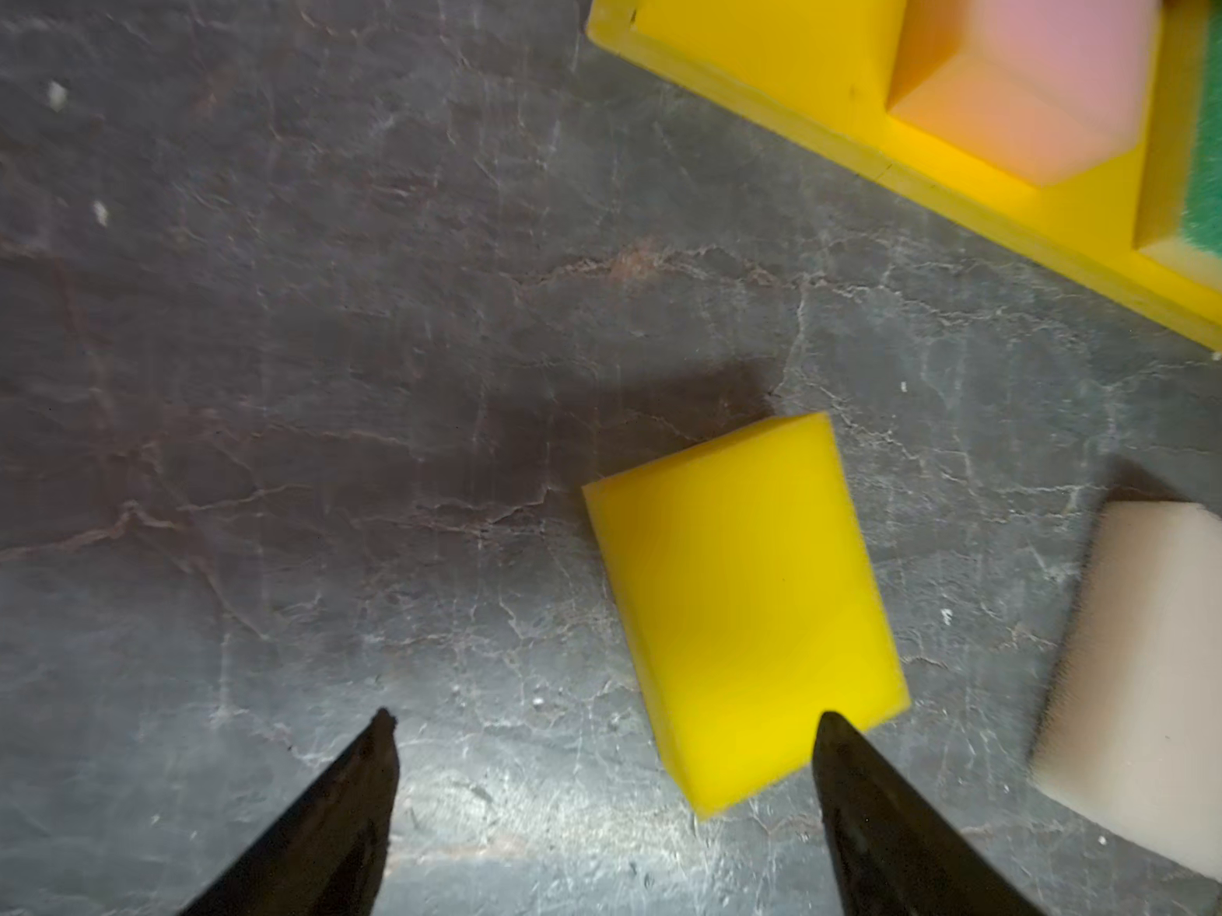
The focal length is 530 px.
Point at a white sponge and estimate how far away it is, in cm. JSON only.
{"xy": [1165, 686], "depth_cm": 18.3}
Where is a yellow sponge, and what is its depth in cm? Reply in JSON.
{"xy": [742, 605], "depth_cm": 14.2}
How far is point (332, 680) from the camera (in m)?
0.14
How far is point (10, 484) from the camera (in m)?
0.13
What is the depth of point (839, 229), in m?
0.19
